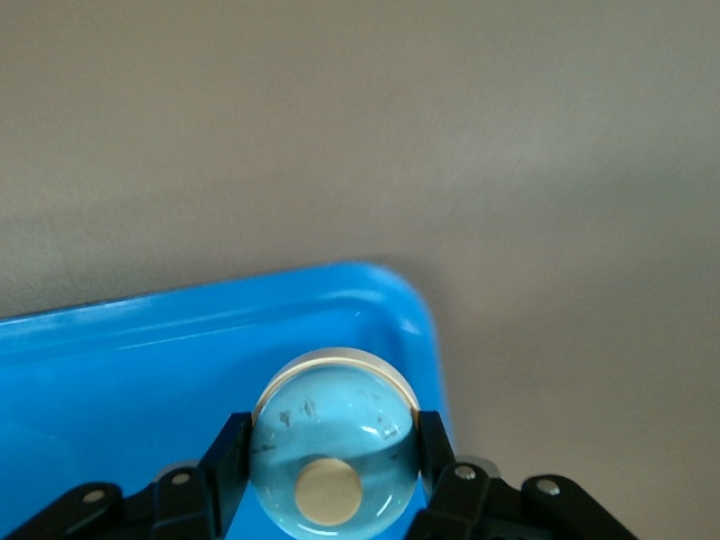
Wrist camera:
What's the extra depth of point 686,358 beyond the bell at 333,451? Answer in a sentence.
Answer: Along the optical axis, point 686,358 is offset behind the bell at 333,451 by 9.3 cm.
If I'm looking through this camera, how far away is point 428,461? Answer in a sentence.
Answer: Looking through the camera, point 428,461 is about 12.6 cm away.
Estimate depth: point 586,327. Answer in a sentence.
Answer: Seen from the camera, point 586,327 lies at a depth of 21.9 cm.
How far is the bell at 333,451 located from point 574,345? Answer in a sentence.
Answer: The 3D distance between the bell at 333,451 and point 574,345 comes to 14.7 cm.
What is the depth value of point 464,140? Answer in a sentence.
Answer: Measured from the camera, point 464,140 is 20.6 cm away.
Give me the depth of point 203,47. Answer in a sentence.
Answer: The distance between the lens and point 203,47 is 19.4 cm.
Compute the norm of the vector from point 428,461 to point 686,358. Answer in a sentence.
Answer: The segment joining point 428,461 and point 686,358 has a length of 17.8 cm.
